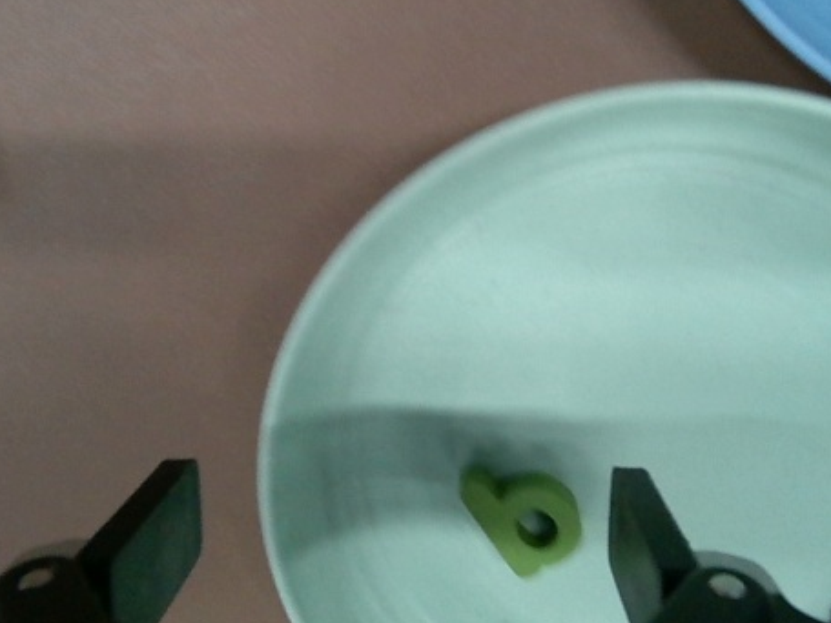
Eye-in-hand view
What is the two-direction offset between the gripper axis and the plate at pixel (742, 290)?
right 8.3 cm and up 4.7 cm
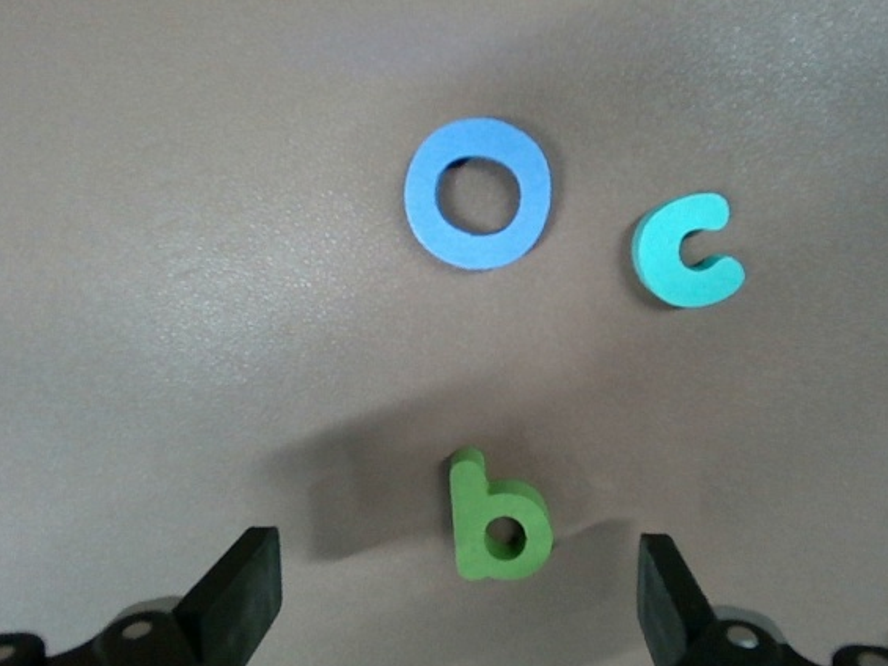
What is the two-direction offset between the gripper axis and the green letter at pixel (481, 501)?
right 0.6 cm and up 2.2 cm
